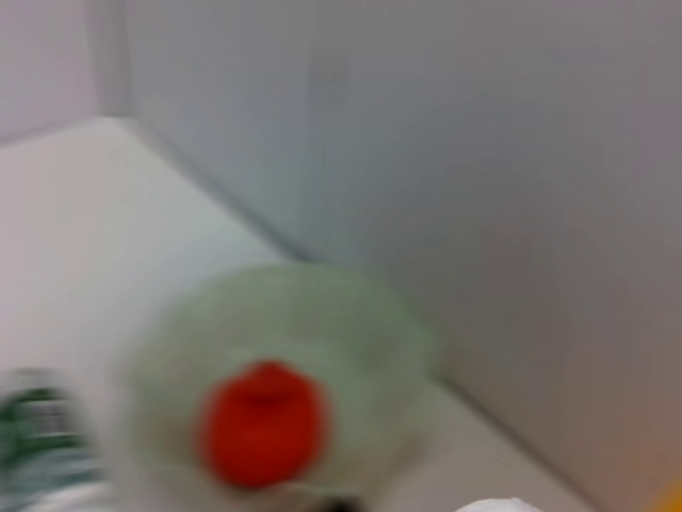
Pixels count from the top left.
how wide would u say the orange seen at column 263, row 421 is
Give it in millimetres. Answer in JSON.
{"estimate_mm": 86}

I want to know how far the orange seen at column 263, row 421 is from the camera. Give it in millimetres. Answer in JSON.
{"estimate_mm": 415}

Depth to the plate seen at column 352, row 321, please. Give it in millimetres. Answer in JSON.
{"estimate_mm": 493}

